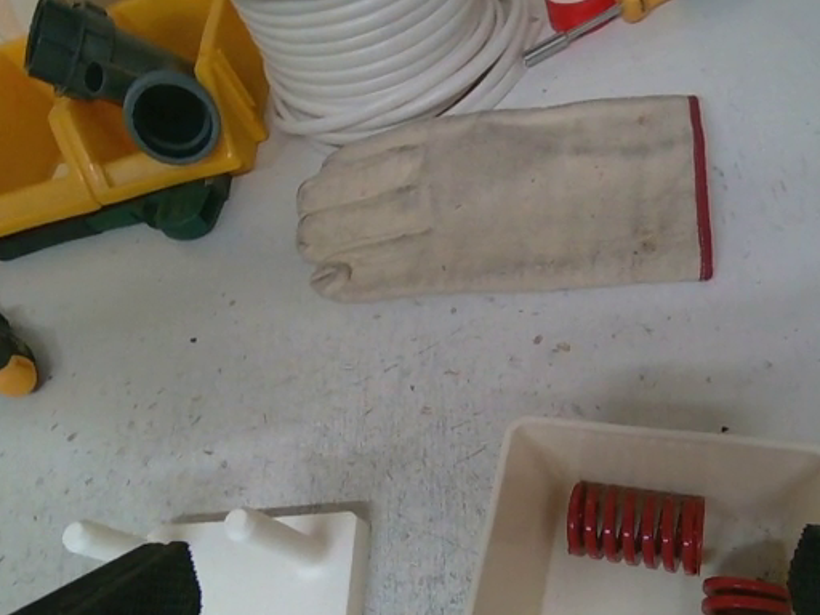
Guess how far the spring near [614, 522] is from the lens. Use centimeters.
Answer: 24.2
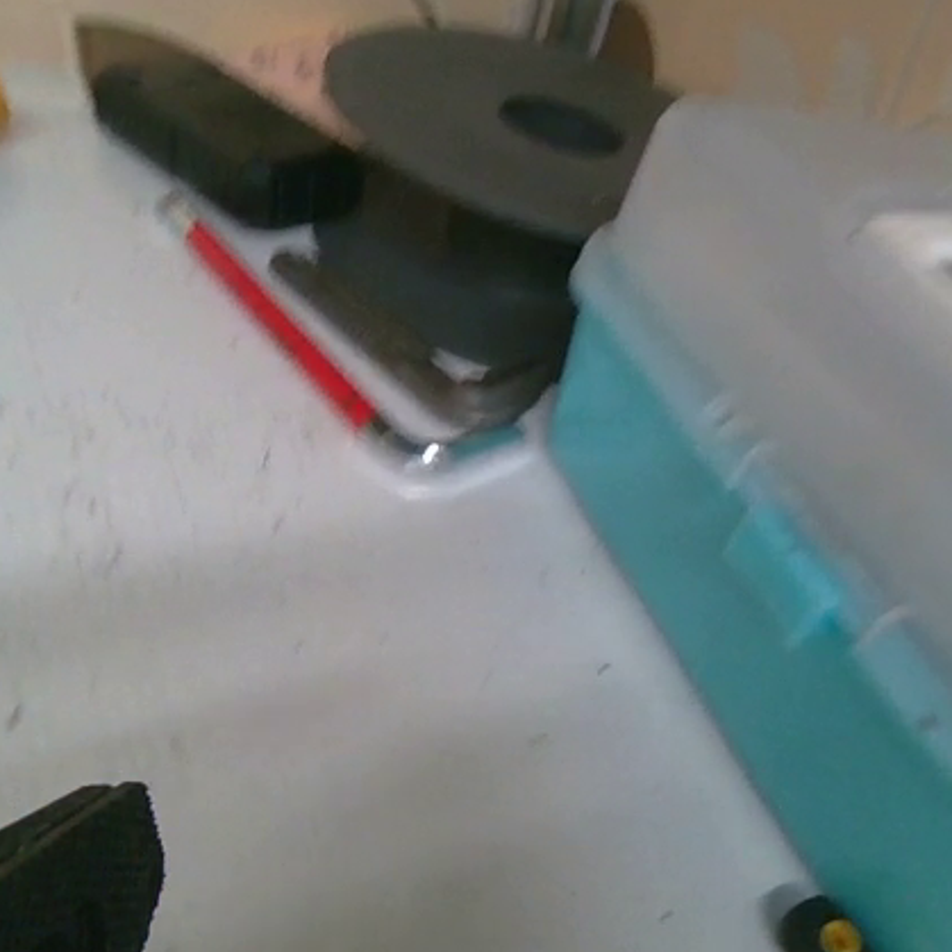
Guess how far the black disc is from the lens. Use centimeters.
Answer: 38.3
